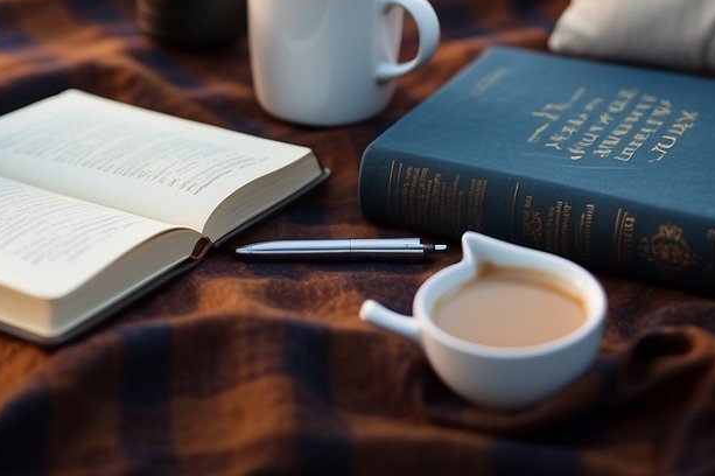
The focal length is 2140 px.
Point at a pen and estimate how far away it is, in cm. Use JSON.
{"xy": [345, 249], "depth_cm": 98.9}
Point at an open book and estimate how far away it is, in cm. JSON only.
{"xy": [56, 214], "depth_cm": 98.5}
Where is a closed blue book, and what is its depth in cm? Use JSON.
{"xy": [607, 165], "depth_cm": 99.2}
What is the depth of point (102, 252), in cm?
94.1
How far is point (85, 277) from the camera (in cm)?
92.3
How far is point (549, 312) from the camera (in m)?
0.892
